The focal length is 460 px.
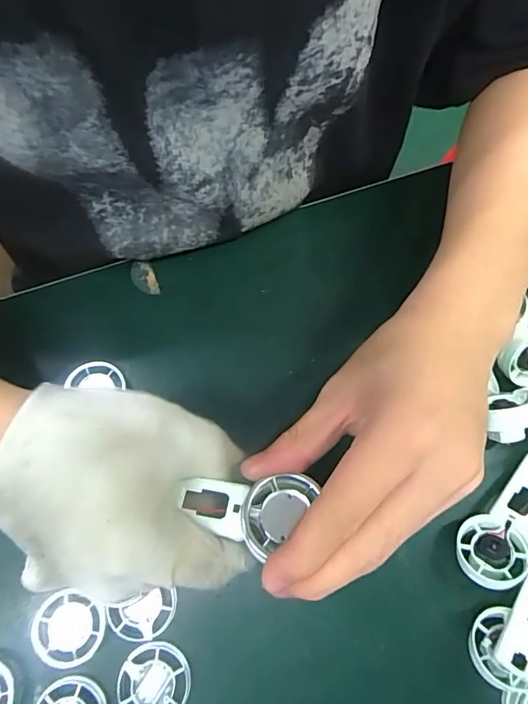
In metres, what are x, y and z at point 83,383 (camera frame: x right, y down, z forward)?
(-0.119, 0.021, 0.306)

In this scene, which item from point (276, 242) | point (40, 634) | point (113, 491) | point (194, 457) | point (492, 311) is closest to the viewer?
point (113, 491)

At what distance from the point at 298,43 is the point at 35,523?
25.3 cm

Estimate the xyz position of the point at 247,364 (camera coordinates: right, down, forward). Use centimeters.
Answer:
(-1.1, 0.9, 32.5)

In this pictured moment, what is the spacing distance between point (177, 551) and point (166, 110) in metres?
0.215

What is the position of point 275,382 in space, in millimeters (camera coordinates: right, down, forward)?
(8, 21, 322)

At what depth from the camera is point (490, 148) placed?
0.913ft

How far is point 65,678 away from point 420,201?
0.402m

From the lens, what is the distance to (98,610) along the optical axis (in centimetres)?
26.4

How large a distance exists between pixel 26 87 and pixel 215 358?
7.22 inches

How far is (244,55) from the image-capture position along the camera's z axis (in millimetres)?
229

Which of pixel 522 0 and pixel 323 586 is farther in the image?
pixel 522 0

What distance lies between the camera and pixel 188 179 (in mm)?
274

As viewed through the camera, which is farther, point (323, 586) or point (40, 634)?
point (40, 634)

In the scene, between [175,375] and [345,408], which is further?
[175,375]

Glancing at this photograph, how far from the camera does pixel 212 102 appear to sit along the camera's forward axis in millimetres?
257

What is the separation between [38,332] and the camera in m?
0.314

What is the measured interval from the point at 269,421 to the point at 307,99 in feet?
0.668

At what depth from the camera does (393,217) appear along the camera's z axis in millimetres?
376

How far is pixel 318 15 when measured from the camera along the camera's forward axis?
0.727 feet

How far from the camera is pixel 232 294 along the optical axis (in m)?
0.339

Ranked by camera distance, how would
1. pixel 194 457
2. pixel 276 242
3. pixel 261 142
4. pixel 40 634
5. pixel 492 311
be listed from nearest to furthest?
1. pixel 194 457
2. pixel 492 311
3. pixel 40 634
4. pixel 261 142
5. pixel 276 242

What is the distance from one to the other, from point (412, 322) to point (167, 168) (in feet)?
0.520
